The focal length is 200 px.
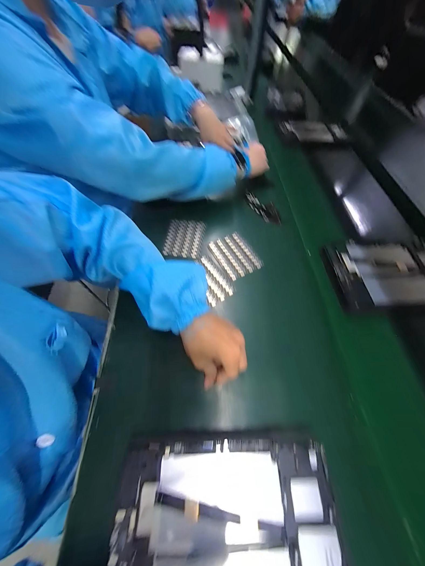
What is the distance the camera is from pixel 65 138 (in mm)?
324

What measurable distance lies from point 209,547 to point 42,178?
46.3 centimetres

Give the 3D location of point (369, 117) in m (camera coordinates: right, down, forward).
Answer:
(0.840, -0.886, 1.049)

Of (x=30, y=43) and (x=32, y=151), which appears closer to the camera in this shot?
(x=30, y=43)

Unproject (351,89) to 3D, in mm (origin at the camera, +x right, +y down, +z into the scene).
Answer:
(891, -1241, 1258)

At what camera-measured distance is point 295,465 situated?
237mm

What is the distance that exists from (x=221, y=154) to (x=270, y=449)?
1.658 ft

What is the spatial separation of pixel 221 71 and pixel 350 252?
1038 millimetres

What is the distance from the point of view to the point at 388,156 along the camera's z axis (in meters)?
0.990

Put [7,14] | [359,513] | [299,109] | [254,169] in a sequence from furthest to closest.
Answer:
[299,109], [254,169], [359,513], [7,14]

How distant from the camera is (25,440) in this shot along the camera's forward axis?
256 millimetres

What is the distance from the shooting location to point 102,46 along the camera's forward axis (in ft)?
1.586

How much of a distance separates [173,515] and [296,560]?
5.24 inches

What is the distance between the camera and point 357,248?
41.4 centimetres

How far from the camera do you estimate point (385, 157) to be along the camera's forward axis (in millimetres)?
1001

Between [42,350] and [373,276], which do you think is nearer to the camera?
[42,350]

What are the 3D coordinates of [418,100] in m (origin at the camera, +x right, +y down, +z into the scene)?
(0.915, -0.812, 0.873)

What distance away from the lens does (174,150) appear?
0.367 metres

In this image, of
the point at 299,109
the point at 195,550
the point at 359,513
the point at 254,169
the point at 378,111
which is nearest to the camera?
the point at 195,550

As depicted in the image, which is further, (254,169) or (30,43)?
(254,169)

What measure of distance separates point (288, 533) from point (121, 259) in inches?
14.48

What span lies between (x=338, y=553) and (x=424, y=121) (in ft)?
4.654

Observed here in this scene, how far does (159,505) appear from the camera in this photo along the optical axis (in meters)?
0.218
